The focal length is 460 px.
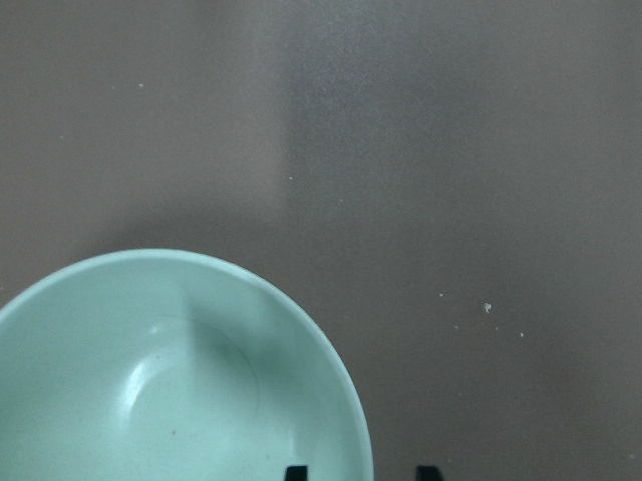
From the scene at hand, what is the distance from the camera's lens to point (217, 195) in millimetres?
206

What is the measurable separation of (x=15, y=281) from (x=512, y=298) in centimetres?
21.5

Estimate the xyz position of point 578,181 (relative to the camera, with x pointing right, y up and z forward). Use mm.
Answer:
(112, 25, 203)

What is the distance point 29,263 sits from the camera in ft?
0.667

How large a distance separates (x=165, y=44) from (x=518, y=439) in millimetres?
232

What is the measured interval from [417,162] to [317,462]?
13.0 centimetres

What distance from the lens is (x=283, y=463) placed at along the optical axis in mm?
186

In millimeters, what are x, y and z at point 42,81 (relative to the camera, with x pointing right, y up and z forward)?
(-130, 73, 215)

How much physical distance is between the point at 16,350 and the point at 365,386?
5.07 inches

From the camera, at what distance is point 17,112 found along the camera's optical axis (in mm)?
213

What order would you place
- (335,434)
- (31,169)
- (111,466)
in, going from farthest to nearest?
1. (31,169)
2. (111,466)
3. (335,434)

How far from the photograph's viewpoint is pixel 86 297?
159mm

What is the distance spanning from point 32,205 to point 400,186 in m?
0.164

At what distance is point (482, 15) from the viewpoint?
21.6 cm

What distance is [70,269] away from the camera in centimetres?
14.9

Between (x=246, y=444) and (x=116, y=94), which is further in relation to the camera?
(x=116, y=94)

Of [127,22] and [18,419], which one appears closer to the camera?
[18,419]

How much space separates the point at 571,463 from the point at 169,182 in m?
0.206

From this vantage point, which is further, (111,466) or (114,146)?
(114,146)

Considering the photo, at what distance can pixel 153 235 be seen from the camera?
0.669 feet

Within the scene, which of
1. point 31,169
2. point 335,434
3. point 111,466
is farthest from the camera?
point 31,169

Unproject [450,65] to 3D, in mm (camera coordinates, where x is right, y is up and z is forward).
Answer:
(59, 80, 212)

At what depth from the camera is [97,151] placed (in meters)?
0.210
